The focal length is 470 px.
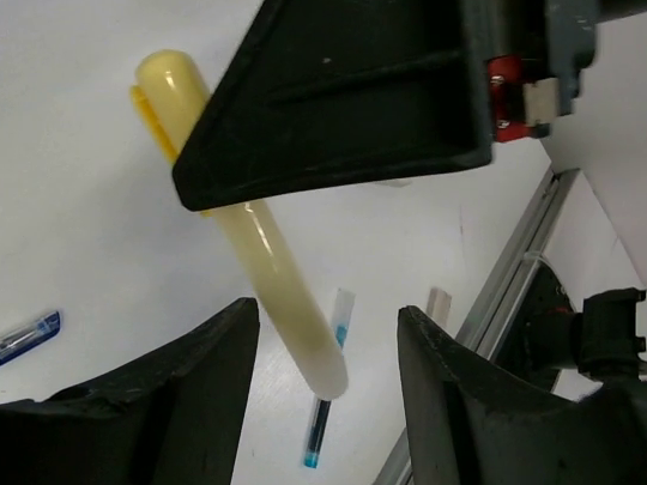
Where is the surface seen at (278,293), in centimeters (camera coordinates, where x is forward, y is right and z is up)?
(14.3, -1.3, -1.6)

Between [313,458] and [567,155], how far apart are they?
57.9 centimetres

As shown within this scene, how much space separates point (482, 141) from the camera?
101 mm

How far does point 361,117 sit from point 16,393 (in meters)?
0.261

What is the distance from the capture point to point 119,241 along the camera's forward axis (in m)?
0.308

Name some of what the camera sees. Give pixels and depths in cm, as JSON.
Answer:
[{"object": "bar", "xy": [284, 291], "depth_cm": 14.3}]

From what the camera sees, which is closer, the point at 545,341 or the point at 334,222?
the point at 334,222

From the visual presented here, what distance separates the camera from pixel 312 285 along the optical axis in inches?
15.22

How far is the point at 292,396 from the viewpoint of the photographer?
14.16 inches

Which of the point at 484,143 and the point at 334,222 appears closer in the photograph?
the point at 484,143

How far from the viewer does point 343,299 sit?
40.2cm

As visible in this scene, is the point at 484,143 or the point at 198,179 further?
the point at 198,179

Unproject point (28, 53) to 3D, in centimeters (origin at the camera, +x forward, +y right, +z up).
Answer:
(29.8, -18.1, 11.6)

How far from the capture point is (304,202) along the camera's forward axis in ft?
1.297

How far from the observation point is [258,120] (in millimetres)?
117

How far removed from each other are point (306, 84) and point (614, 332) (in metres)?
0.442

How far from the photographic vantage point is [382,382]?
0.412 m

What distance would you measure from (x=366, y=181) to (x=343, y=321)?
294 millimetres
